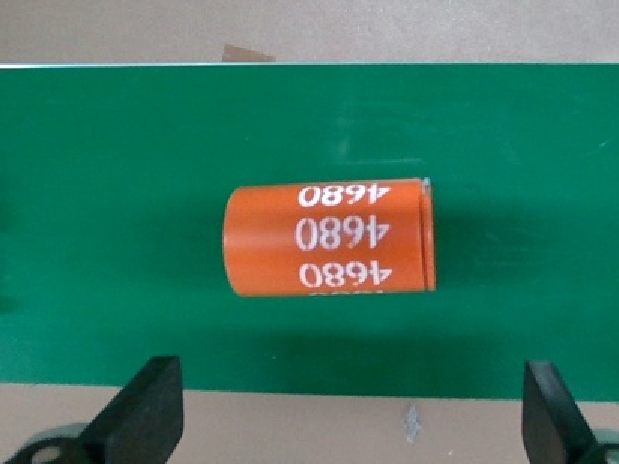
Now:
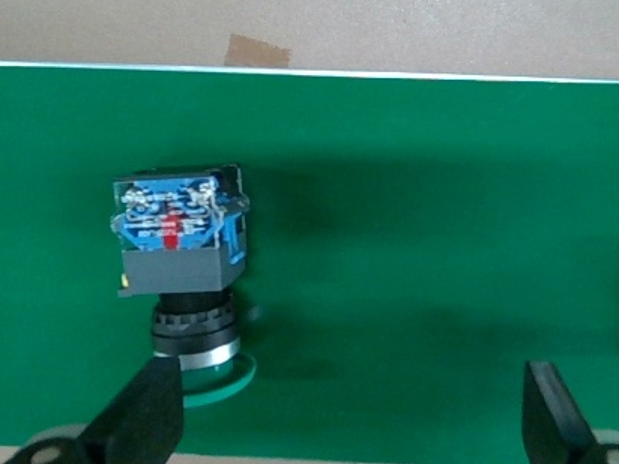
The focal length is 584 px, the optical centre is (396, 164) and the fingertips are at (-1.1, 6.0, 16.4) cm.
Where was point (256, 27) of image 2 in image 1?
[245, 38]
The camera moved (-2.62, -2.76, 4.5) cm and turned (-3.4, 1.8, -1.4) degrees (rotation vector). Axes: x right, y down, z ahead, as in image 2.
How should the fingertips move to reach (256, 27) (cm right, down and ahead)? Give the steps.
Match in image 1: (245, 38)
Lens distortion: small
Corrected for the turn = (245, 38) rotated by (3.4, -1.8, 1.4) degrees = (226, -4)
Shift in y = -4 - 27 = -31 px
Pixels from centre = -4 - 164 = -168 px
Depth = (focal length × move down - pixels from centre × move ahead) / shift = (584 × (-2.76) - (-168) × 4.5) / (-31) = (-1611.84 - (-756)) / (-31) = -855.84 / (-31) = 27.6 cm
Right of the camera = (x - centre x) × depth / focal length = (256 - 396) × 27.6 / 584 = -6.6 cm
Down from the camera = (y - centre y) × depth / focal length = (27 - 164) × 27.6 / 584 = -6.5 cm
Offset = (right, down, depth) - fingertips = (-6.6, -6.5, 27.6) - (-1.1, 6.0, 16.4) = (-5.5, -12.5, 11.2) cm
Would closing now pinch that exact spot? no
